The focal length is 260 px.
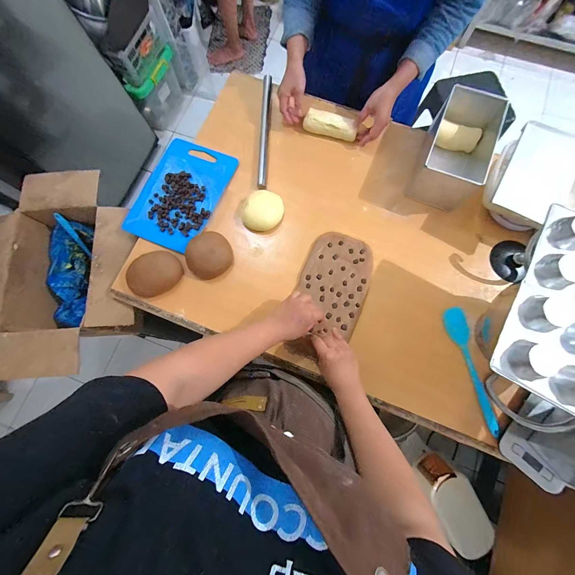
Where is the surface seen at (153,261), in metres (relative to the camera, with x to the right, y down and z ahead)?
(-0.315, -0.061, 0.607)

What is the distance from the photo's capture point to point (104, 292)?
62.6 cm

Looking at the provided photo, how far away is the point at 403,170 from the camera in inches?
26.82

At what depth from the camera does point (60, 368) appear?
0.620 metres

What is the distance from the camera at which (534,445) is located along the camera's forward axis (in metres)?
0.512

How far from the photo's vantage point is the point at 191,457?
19.6 cm

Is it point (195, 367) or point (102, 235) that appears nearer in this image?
point (195, 367)

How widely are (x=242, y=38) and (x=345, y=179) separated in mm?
1615

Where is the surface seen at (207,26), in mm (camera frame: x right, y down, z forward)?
(-517, -1677, 1661)

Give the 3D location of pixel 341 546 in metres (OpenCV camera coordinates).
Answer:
(0.036, 0.170, 0.169)

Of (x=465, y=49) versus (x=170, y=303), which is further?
(x=465, y=49)

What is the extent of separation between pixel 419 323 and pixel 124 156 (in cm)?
169.2

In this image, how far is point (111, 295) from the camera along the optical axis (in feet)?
2.033

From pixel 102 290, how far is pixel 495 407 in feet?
3.049

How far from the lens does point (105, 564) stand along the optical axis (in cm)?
13.9

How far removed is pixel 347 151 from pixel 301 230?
0.270m

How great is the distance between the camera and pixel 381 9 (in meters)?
0.588

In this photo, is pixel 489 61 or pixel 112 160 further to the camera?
pixel 489 61

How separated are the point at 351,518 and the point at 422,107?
4.743ft

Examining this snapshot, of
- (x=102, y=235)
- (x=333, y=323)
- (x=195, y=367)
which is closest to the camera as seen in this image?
(x=195, y=367)

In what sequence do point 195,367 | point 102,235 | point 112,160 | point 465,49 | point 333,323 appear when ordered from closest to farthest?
point 195,367, point 333,323, point 102,235, point 112,160, point 465,49

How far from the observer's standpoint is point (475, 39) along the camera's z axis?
152.9cm

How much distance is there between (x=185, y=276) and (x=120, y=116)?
1323 mm
